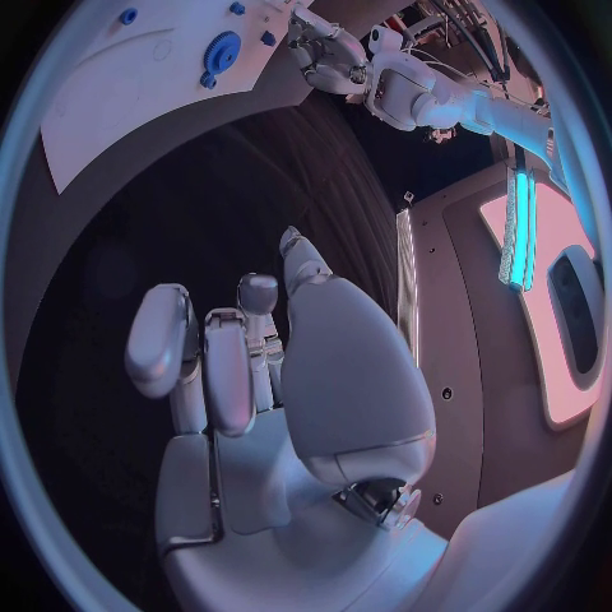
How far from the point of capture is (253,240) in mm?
646

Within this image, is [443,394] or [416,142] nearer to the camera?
[443,394]

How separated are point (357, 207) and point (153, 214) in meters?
1.408

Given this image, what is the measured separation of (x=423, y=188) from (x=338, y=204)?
6.961ft

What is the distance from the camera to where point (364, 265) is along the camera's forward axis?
4.031 feet

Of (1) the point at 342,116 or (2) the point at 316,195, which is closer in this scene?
(2) the point at 316,195

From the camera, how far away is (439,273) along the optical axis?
4.696 ft

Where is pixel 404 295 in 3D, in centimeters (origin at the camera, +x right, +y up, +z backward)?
(108.9, 9.6, -160.9)

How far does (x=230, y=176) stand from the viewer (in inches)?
23.49

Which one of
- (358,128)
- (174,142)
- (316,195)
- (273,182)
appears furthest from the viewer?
(358,128)

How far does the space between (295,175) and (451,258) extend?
5.680ft

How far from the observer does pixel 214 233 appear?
537 millimetres

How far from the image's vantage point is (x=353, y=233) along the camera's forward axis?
3.917 feet

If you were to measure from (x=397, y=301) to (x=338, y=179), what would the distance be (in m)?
1.135

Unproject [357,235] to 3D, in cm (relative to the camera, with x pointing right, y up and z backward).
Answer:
(43.4, 43.9, -123.4)

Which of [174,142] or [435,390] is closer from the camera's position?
[174,142]

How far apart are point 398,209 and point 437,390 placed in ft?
7.499

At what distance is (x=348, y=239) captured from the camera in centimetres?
113.4

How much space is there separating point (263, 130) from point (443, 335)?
178.5cm

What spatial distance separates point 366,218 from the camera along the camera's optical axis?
55.49 inches

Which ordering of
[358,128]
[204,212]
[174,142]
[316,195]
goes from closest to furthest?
[174,142]
[204,212]
[316,195]
[358,128]

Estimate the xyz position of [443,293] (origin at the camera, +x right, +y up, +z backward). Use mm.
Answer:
(1370, 98, -1320)

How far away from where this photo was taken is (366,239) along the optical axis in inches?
52.49
